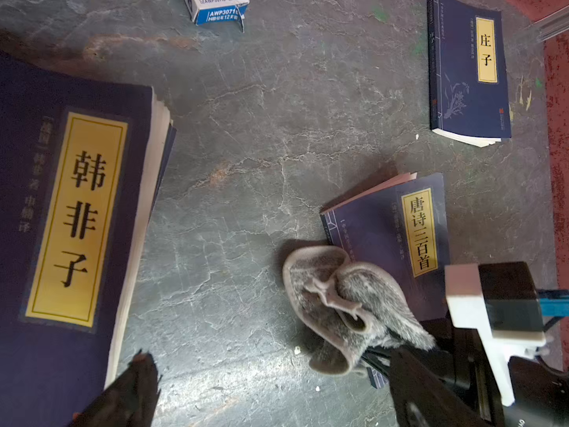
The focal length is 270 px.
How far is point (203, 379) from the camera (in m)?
0.202
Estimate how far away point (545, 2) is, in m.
0.548
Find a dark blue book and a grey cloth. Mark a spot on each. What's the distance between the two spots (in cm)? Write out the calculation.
Dark blue book: at (388, 225), depth ≈ 28.3 cm
Grey cloth: at (346, 297), depth ≈ 22.2 cm
Difference across the image ≈ 8.2 cm
Depth difference = 28.3 - 22.2 = 6.1 cm
Straight-line distance = sqrt(difference across the image^2 + depth difference^2) = sqrt(8.2^2 + 6.1^2) = 10.2 cm
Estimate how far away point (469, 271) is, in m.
0.178
